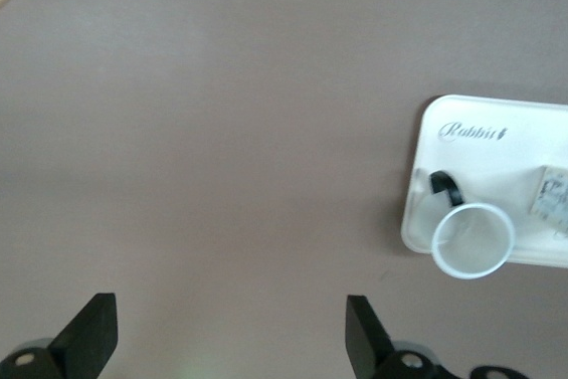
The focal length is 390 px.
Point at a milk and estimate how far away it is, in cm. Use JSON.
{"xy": [559, 199], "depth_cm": 49.8}
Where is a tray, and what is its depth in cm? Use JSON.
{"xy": [493, 124], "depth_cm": 51.6}
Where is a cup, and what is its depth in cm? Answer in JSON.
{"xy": [474, 241], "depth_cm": 52.6}
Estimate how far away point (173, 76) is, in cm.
52.4
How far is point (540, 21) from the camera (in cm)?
48.9
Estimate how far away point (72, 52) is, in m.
0.523
